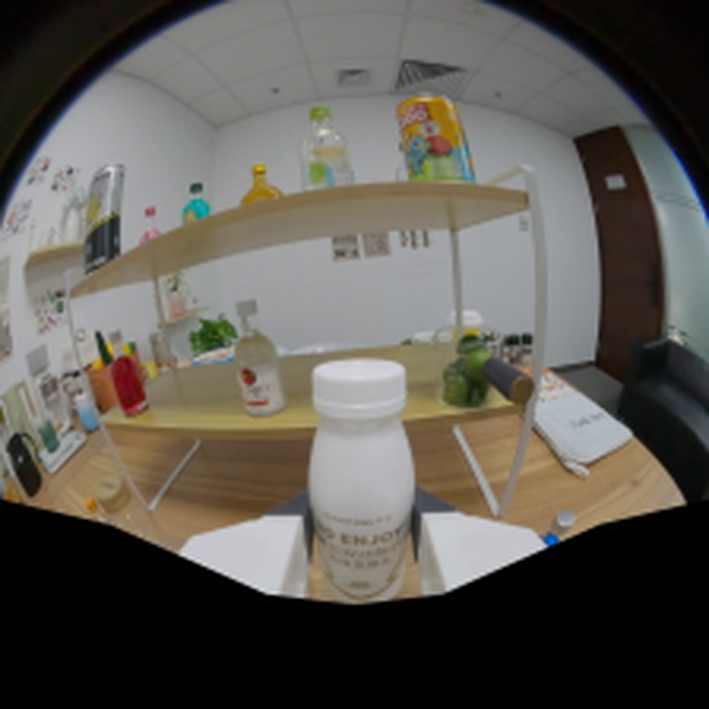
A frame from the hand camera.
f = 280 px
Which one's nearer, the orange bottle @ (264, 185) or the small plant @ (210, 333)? The orange bottle is closer.
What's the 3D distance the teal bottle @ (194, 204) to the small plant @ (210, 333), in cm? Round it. Close to 124 centimetres.
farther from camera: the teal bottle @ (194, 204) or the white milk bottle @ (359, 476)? The teal bottle, by depth.
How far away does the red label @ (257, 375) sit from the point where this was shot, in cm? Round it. About 21 centimetres from the camera.
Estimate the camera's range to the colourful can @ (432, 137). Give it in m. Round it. Its depth is about 0.15 metres.
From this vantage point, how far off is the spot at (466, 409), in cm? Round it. Approximately 21 centimetres.
